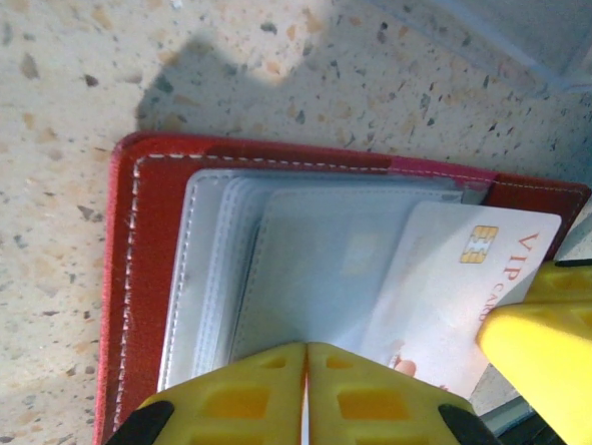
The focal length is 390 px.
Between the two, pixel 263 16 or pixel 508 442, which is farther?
pixel 508 442

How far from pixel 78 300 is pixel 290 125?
5.0 cm

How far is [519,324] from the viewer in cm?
11.1

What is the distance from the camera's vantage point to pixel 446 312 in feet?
0.369

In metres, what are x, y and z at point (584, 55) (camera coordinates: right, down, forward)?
(0.084, -0.048, 0.111)

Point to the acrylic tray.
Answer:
(539, 30)

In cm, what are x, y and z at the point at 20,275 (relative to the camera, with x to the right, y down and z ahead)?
(-4.4, 0.8, 6.2)

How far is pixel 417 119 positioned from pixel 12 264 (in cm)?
8.4

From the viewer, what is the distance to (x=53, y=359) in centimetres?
7.3

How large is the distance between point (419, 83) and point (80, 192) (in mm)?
70

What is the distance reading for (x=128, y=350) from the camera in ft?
0.238

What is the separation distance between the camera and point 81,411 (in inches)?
3.24

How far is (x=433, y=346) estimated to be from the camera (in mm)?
119

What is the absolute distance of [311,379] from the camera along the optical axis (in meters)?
0.070

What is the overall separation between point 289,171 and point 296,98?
1.4cm

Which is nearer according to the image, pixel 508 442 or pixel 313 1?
pixel 313 1

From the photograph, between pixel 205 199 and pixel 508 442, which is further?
pixel 508 442

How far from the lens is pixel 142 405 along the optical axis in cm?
6.3
